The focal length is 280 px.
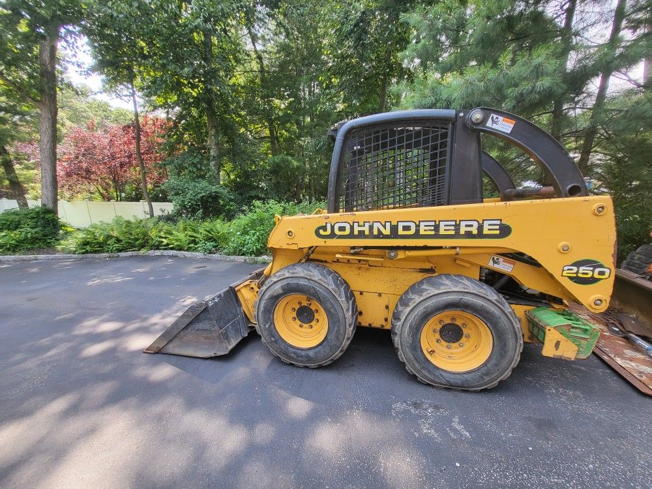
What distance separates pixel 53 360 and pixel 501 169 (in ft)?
17.5

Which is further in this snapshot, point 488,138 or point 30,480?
point 488,138

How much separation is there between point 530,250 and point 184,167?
1078 centimetres

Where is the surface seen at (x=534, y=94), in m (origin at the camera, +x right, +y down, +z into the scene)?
(2.66, -1.90, 3.57)

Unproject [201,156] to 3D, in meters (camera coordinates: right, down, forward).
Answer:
(-4.59, -3.24, 10.36)

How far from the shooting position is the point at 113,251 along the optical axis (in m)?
8.12

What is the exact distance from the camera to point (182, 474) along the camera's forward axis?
1690 millimetres

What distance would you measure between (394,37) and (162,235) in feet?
29.2

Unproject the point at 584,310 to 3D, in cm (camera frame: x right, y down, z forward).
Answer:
(335, 85, 363)

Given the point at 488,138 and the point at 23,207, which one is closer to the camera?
the point at 488,138

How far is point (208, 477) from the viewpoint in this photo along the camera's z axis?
5.49 ft

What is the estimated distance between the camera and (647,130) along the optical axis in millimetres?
3611

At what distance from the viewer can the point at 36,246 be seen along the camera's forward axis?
8.70 meters

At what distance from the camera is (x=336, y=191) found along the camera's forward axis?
8.69 ft

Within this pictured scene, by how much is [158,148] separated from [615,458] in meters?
14.0

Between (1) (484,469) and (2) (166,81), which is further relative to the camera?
(2) (166,81)

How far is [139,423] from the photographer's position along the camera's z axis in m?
2.09

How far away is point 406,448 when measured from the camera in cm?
184

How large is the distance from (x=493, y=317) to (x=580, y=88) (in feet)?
12.6

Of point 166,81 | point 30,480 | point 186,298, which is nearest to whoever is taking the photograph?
point 30,480

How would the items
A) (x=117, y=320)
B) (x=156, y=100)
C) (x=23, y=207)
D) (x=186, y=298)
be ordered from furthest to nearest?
(x=23, y=207), (x=156, y=100), (x=186, y=298), (x=117, y=320)

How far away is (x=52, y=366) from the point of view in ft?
9.39

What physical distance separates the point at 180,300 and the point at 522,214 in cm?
480
